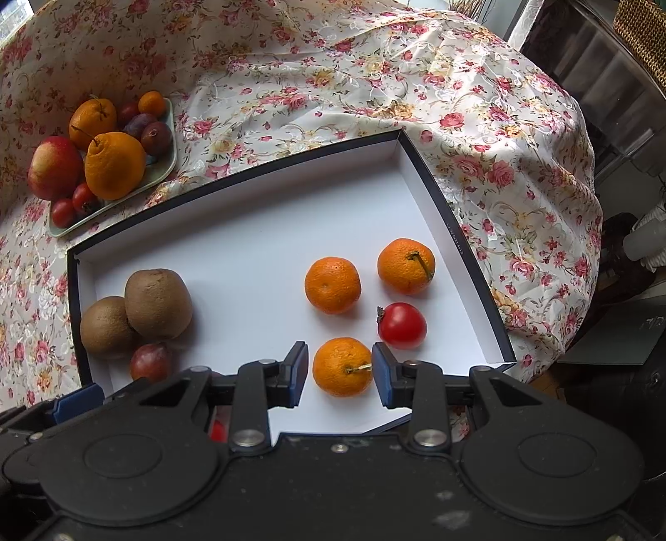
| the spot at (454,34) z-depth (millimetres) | 312 |
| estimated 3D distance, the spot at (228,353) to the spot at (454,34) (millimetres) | 468 |
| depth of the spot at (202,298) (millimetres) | 236 |
